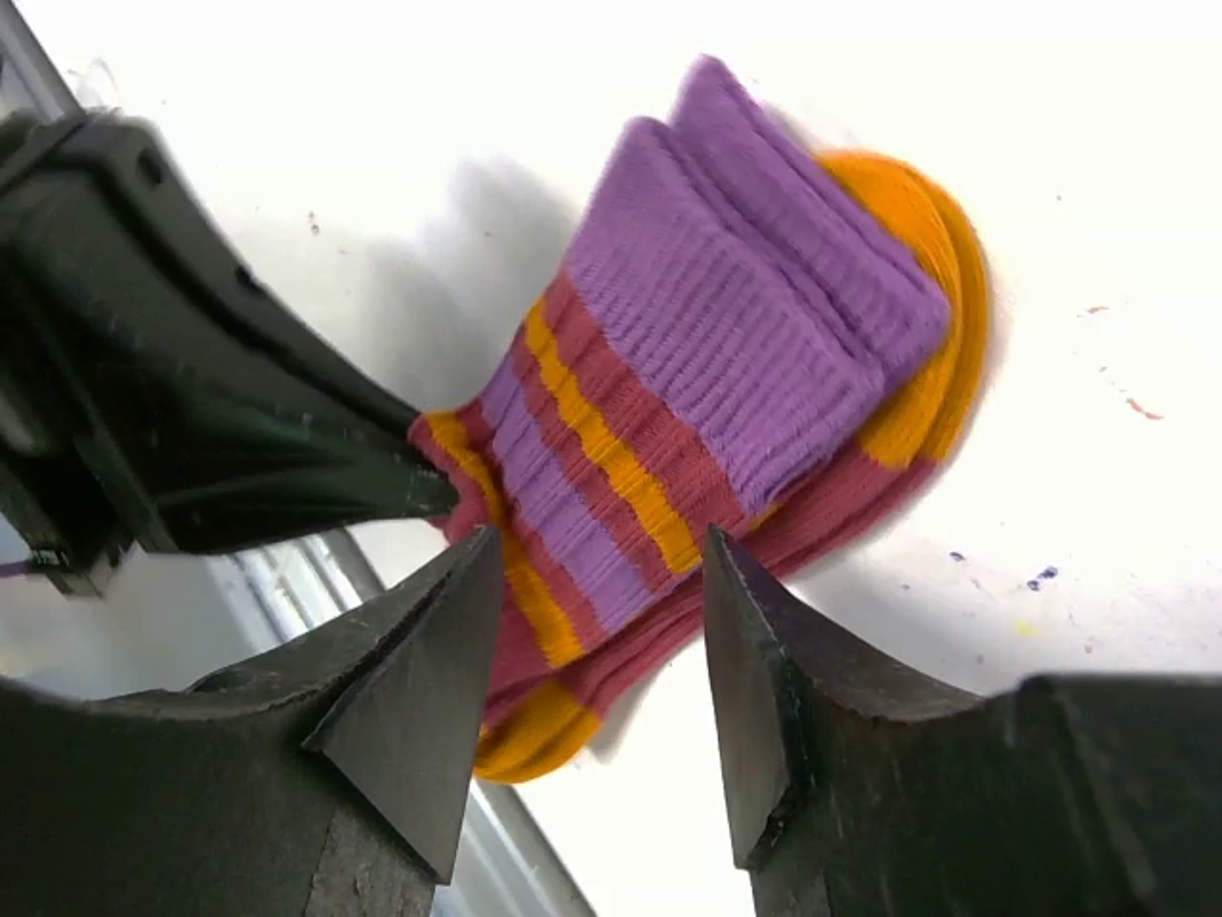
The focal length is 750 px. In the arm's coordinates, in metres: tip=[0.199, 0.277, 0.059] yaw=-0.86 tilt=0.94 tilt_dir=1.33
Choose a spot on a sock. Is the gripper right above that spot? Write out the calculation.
Sock: pixel (909, 438)
Where the gripper would land: (678, 521)
Gap right in the picture ≈ 0.047 m
Gap up in the picture ≈ 0.022 m
Picture right, in the arm's axes = (cos(yaw), sin(yaw)) = (cos(-0.86), sin(-0.86)) = (0.652, -0.758)
Picture up, in the arm's axes = (-sin(yaw), cos(yaw)) = (0.758, 0.652)
Move = gap right · picture right + gap up · picture up = 0.047 · (0.652, -0.758) + 0.022 · (0.758, 0.652) = (0.047, -0.021) m
Target = tip + move = (0.199, 0.277) + (0.047, -0.021) = (0.246, 0.256) m
Distance to move = √(0.047² + (-0.021)²) = 0.051 m
Lined up (within 0.02 m)? 0.051 ≥ 0.02, so no
